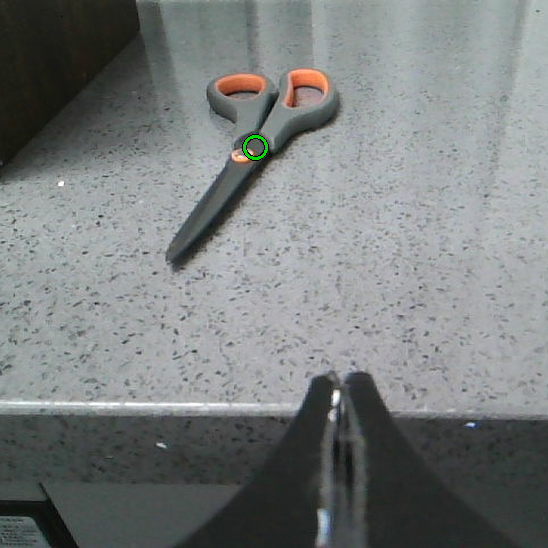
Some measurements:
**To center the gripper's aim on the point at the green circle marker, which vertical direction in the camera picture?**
up

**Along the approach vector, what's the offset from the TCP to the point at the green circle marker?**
18.4cm

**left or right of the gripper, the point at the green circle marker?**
left

